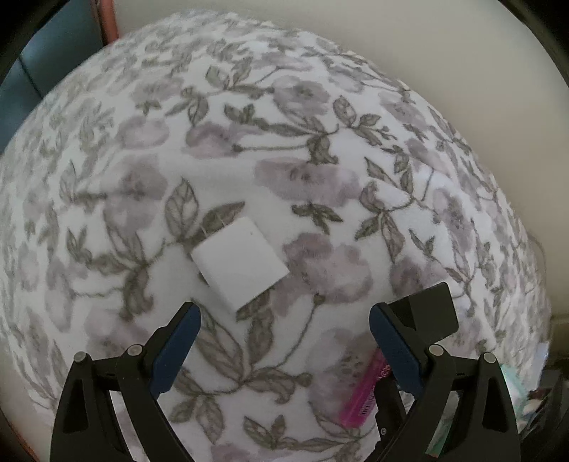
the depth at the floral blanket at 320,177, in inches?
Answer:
5.7
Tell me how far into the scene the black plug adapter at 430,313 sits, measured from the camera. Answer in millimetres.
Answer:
114
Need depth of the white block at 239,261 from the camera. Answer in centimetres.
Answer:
11.4
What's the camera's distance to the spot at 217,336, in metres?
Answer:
0.123
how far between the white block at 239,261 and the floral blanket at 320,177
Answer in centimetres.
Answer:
8.0
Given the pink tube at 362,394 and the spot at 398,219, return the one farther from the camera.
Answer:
spot at 398,219
